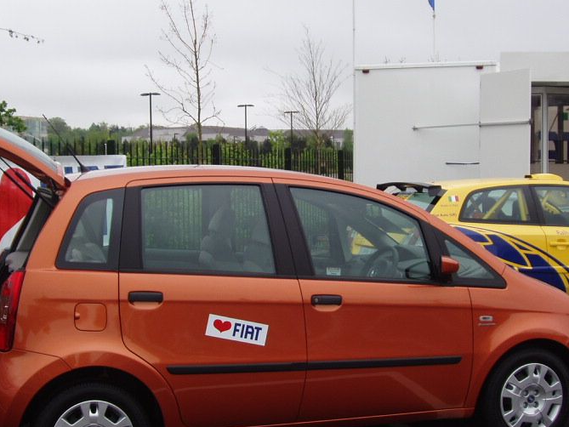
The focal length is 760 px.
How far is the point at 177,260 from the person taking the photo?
4.05m

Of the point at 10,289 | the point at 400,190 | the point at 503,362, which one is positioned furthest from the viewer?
the point at 400,190

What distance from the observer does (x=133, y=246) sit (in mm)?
3991

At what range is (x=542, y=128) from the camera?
547 inches

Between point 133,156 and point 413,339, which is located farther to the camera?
point 133,156

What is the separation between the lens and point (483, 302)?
4485 mm

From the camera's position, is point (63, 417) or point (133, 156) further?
point (133, 156)

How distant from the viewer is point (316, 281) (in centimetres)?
419

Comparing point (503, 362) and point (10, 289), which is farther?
point (503, 362)

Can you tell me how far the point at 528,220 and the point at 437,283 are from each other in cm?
370

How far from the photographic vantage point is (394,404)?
4.34 metres

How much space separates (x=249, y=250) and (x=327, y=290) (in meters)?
0.48

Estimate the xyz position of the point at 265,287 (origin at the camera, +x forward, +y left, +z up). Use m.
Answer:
(4.09, 0.10, -0.40)

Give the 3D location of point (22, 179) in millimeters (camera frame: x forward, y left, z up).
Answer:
(4607, 1592, 209)

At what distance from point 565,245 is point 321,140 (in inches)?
690

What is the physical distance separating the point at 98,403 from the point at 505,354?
2.35 metres

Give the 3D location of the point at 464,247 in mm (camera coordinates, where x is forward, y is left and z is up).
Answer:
(4600, -1081, -202)

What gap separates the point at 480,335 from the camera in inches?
176

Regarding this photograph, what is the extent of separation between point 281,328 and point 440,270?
39.4 inches

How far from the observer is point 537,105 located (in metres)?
14.0

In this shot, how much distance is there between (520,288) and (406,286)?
30.6 inches

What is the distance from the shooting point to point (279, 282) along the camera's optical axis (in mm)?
4123

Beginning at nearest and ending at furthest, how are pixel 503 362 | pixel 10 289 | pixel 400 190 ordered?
pixel 10 289 → pixel 503 362 → pixel 400 190
